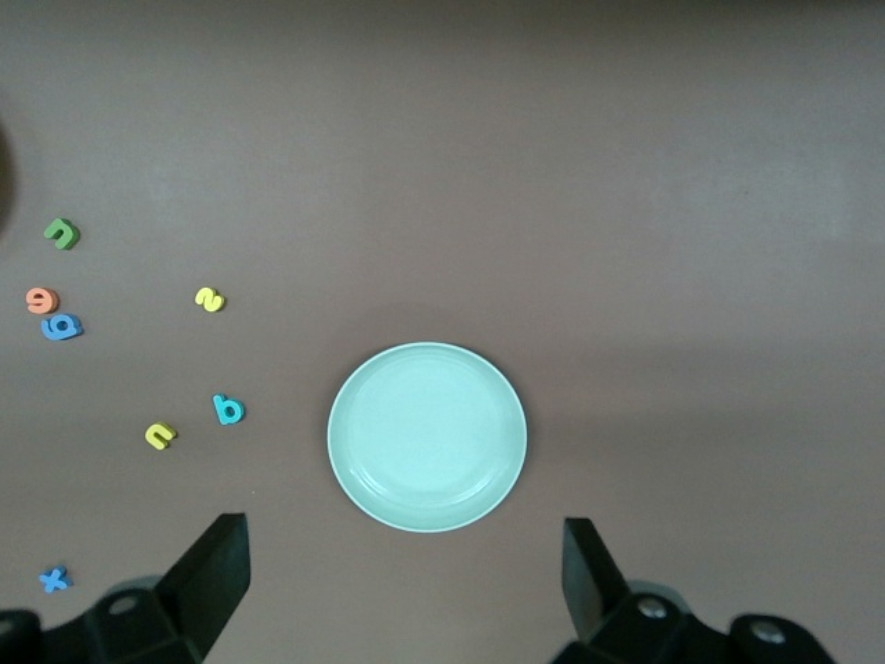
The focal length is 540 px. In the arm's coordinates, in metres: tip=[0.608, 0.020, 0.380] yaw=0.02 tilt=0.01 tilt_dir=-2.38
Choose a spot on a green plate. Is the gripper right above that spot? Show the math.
Green plate: at (426, 436)
Where the gripper would land: (433, 349)
Offset right in the image ≈ -0.009 m
Offset up in the image ≈ -0.092 m
Image right, in the arm's axes = (cos(yaw), sin(yaw)) = (cos(0.02), sin(0.02)) = (1.000, 0.020)
Image up, in the arm's axes = (-sin(yaw), cos(yaw)) = (-0.020, 1.000)
Move = offset right · image right + offset up · image up = -0.009 · (1.000, 0.020) + (-0.092) · (-0.020, 1.000) = (-0.007, -0.092) m
Target = tip + move = (0.608, 0.020) + (-0.007, -0.092) = (0.601, -0.072) m
Distance to move = √((-0.007)² + (-0.092)²) = 0.092 m
Lined up (within 0.02 m)? 0.092 ≥ 0.02, so no
